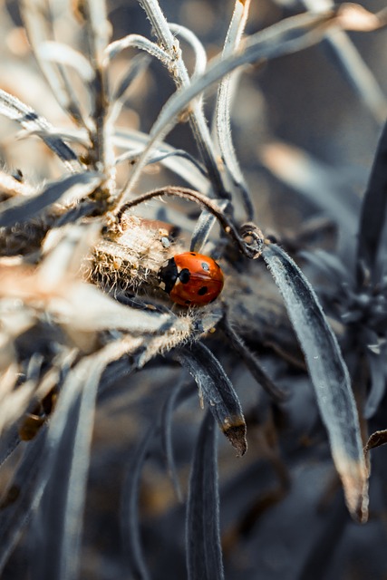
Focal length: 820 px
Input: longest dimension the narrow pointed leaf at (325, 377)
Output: Approximately 0.027 m
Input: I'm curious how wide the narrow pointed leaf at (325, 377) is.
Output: Approximately 0.003 m
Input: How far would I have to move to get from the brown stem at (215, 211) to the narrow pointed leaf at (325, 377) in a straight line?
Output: Approximately 0.023 m
